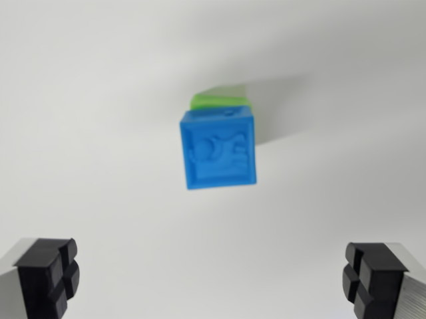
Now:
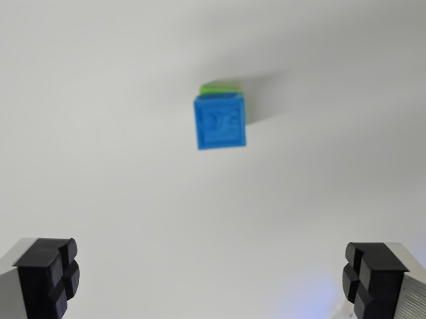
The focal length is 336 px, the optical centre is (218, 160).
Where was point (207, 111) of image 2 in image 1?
[200, 136]
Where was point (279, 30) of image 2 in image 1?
[298, 20]
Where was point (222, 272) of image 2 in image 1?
out of view
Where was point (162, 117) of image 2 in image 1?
[142, 137]
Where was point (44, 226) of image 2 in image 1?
out of view
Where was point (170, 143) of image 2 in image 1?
[155, 170]
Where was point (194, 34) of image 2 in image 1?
[184, 26]
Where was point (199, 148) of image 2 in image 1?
[189, 188]
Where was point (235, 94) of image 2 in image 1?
[241, 109]
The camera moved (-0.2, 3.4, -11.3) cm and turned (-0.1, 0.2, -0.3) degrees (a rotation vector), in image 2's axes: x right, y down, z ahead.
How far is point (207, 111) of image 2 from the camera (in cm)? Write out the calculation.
Match in image 1: (200, 136)
Lens distortion: small
Corrected for the turn = (200, 136) rotated by (0.1, -0.2, 0.3) degrees = (199, 135)
Parallax in y = 135 - 111 = 24 px
Pixels from centre = 135 - 160 = -25 px
Depth = (focal length * move down - pixels from centre * move ahead) / parallax = (336 * 3.4 - (-25) * (-11.3)) / 24 = (1142.4 - 282.5) / 24 = 859.9 / 24 = 35.8 cm
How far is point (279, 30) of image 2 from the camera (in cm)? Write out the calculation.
Match in image 1: (298, 20)
Lens distortion: small
Corrected for the turn = (298, 20) rotated by (0.1, -0.2, 0.3) degrees = (298, 20)
Parallax in x = 298 - 279 = 19 px
Pixels from centre = 298 - 218 = 80 px
Depth = (focal length * move right - pixels from centre * move ahead) / parallax = (336 * (-0.2) - 80 * (-11.3)) / 19 = (-67.2 - (-904)) / 19 = 836.8 / 19 = 44.0 cm
